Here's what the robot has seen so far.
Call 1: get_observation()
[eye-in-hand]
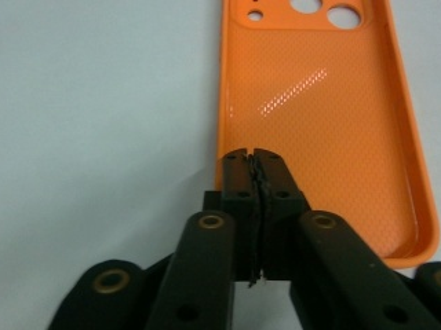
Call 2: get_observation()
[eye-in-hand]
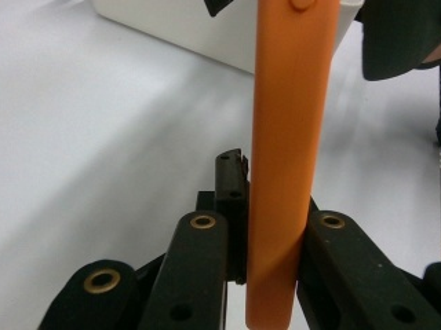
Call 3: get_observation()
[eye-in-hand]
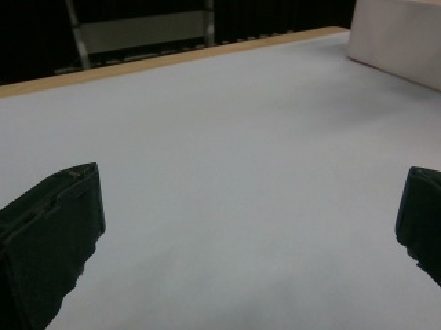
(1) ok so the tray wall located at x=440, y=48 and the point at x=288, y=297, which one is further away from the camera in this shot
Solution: the tray wall located at x=440, y=48
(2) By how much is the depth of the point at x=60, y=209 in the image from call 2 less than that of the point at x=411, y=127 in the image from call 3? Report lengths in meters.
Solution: 0.119 m
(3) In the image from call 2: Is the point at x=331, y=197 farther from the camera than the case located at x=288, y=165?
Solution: yes
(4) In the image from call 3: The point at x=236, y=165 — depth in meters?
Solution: around 0.260 m
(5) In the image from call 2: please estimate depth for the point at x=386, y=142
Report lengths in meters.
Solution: around 0.283 m
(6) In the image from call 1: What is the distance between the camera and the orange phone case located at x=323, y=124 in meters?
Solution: around 0.124 m
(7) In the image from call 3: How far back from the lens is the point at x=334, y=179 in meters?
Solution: around 0.247 m
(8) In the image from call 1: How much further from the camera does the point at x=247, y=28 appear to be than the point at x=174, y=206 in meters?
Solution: around 0.030 m
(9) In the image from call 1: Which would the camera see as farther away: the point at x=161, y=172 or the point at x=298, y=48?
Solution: the point at x=298, y=48
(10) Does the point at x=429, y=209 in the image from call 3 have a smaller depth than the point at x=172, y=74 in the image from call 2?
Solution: yes
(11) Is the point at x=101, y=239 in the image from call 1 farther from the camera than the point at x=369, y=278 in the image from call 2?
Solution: yes
